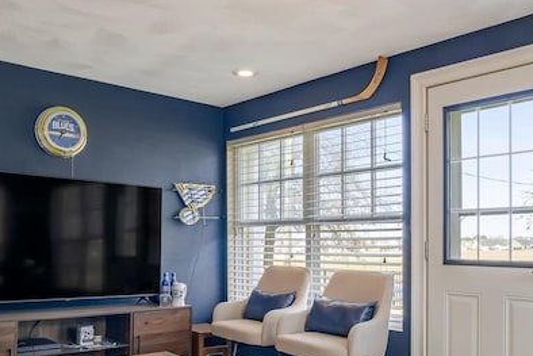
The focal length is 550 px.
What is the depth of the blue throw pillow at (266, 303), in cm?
417.0
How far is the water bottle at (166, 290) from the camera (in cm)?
441.8
